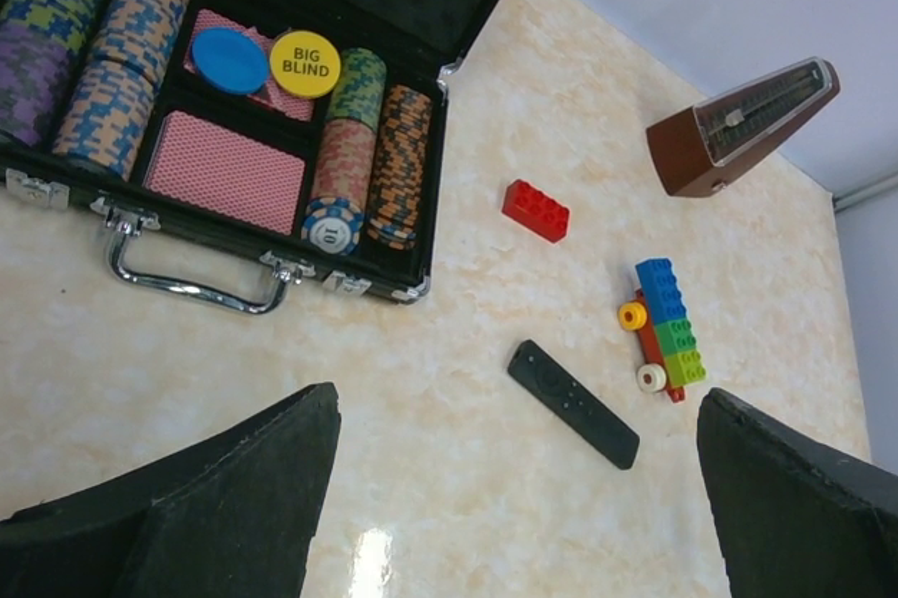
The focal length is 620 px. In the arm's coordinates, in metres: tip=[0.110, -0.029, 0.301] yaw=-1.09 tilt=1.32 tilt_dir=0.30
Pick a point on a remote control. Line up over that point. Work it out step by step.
Remote control: pixel (534, 369)
Going straight down, the gripper lands at: (227, 508)
Error right in the picture ≈ 0.222 m
Error up in the picture ≈ 0.128 m
Picture right, in the arm's axes = (cos(yaw), sin(yaw)) = (cos(-1.09), sin(-1.09)) = (0.462, -0.887)
Picture up, in the arm's axes = (-sin(yaw), cos(yaw)) = (0.887, 0.462)
Move = error right × picture right + error up × picture up = 0.222 × (0.462, -0.887) + 0.128 × (0.887, 0.462) = (0.216, -0.138) m
Target = tip + move = (0.110, -0.029) + (0.216, -0.138) = (0.326, -0.167) m
Distance to move = √(0.216² + (-0.138)²) = 0.256 m
Lined up to begin with (within 0.02 m)? 0.256 ≥ 0.02, so no
